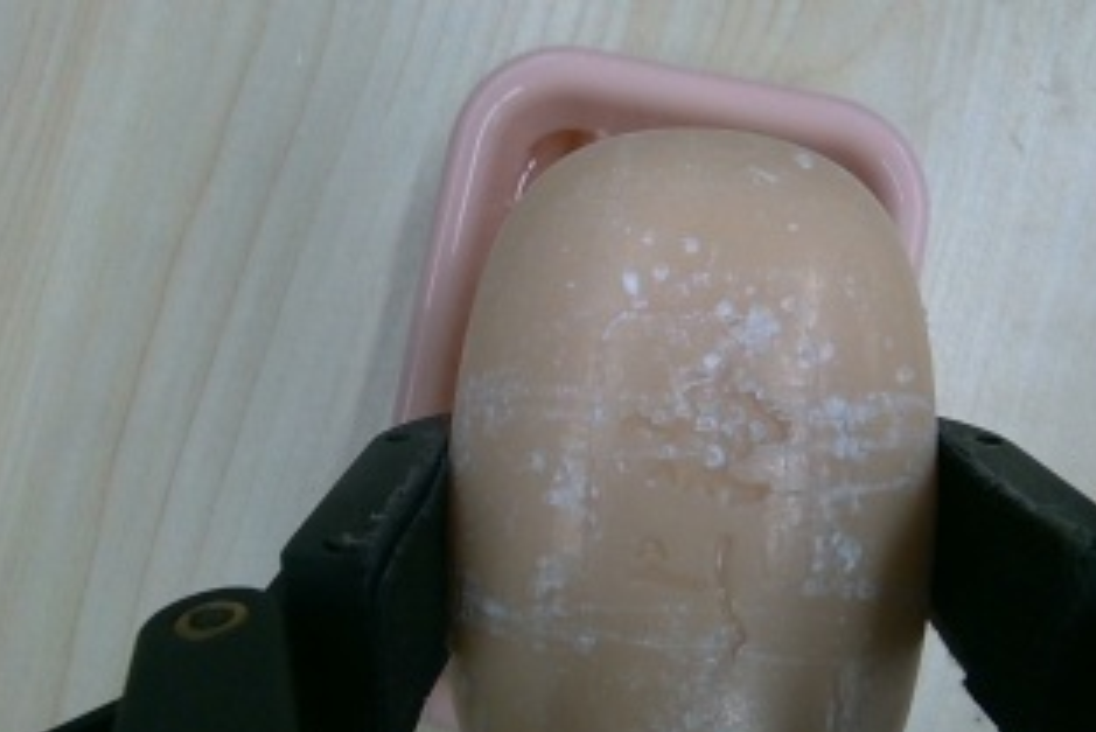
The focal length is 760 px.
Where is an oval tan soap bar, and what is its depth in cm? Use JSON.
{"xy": [695, 429], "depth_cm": 7.3}
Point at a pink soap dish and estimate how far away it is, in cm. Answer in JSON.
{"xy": [569, 96], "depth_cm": 13.9}
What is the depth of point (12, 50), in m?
0.162
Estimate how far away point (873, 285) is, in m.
0.078
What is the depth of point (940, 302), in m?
0.162
